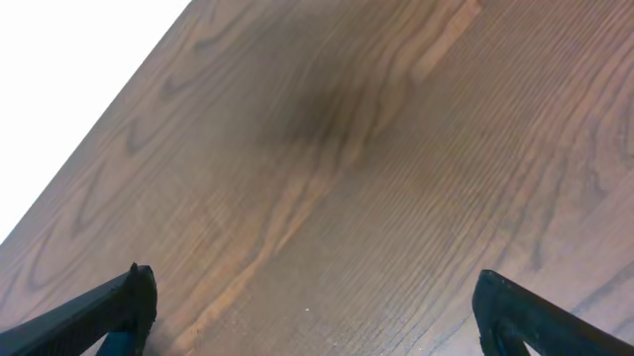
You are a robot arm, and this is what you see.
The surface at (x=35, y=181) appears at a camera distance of 18.2 in.
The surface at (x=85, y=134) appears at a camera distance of 18.7 in.
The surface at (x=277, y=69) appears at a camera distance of 15.1 in.
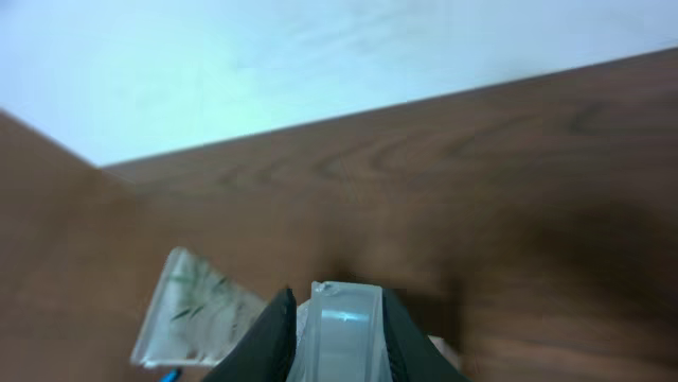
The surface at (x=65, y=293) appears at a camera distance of 26.2 in.
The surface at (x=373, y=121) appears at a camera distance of 21.0 in.
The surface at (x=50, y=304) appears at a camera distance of 26.4 in.
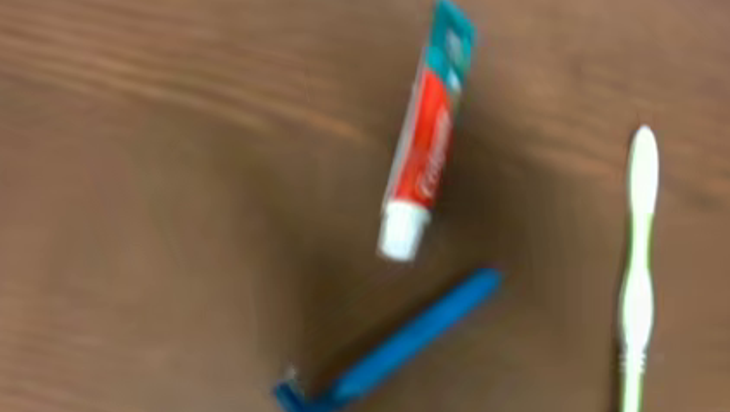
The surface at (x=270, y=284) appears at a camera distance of 10.7 in.
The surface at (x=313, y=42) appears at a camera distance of 12.8 in.
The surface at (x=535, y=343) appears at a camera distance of 10.2 in.
